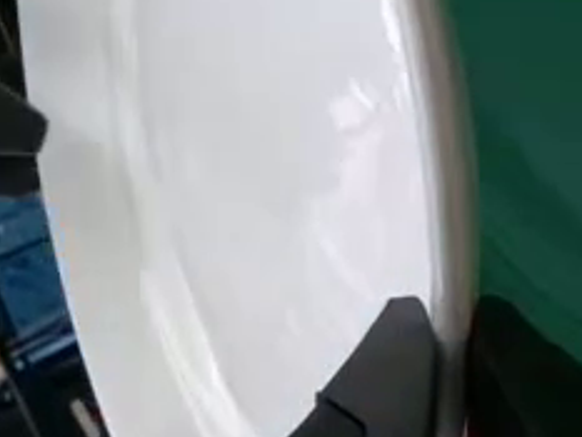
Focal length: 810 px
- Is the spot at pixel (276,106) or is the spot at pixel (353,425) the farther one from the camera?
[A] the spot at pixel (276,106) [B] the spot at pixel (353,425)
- [A] the spot at pixel (276,106)
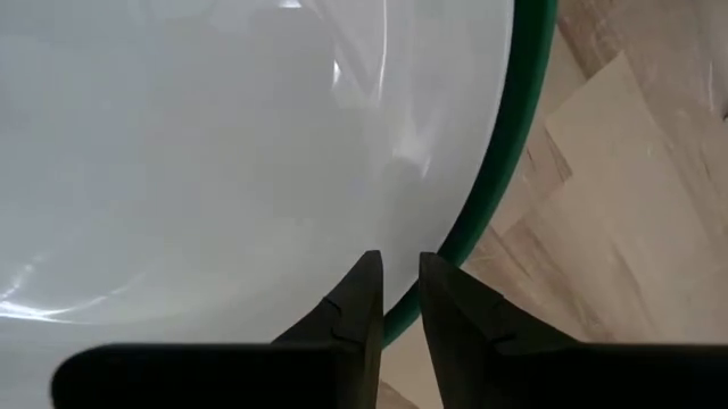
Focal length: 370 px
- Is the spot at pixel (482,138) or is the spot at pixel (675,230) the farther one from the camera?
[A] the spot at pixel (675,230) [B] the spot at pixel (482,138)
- [A] the spot at pixel (675,230)
